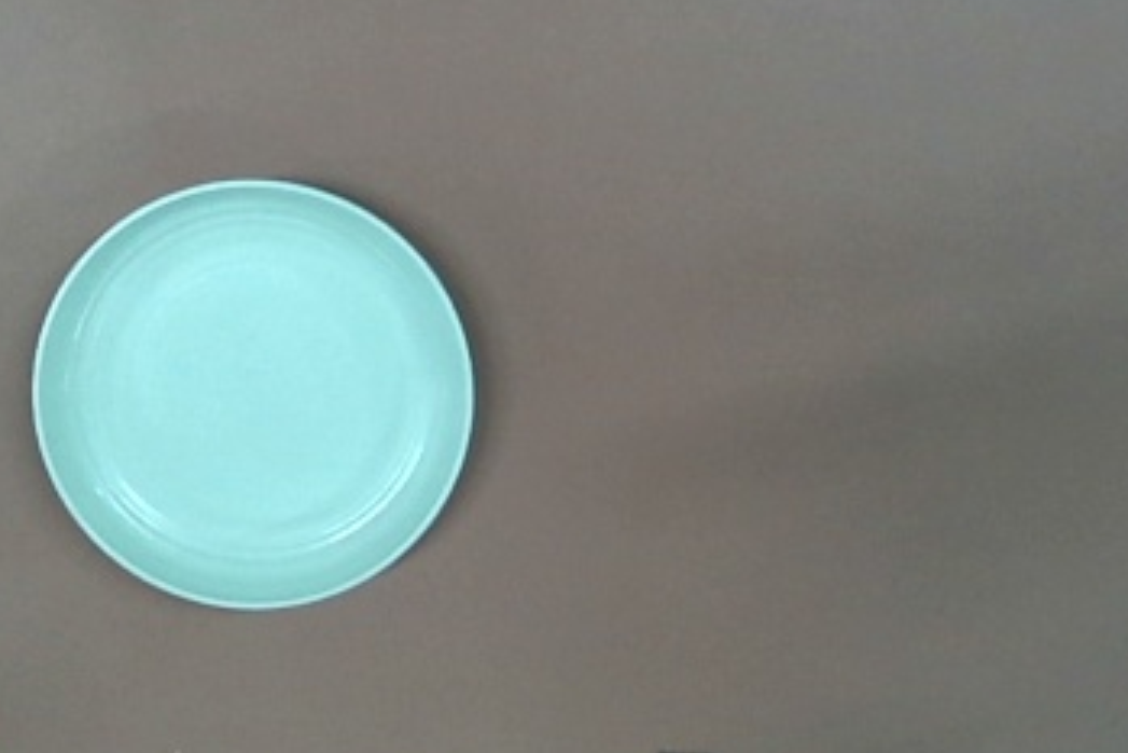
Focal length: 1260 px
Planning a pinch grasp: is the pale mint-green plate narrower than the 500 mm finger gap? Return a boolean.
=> true
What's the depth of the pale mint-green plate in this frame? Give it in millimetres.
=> about 583 mm
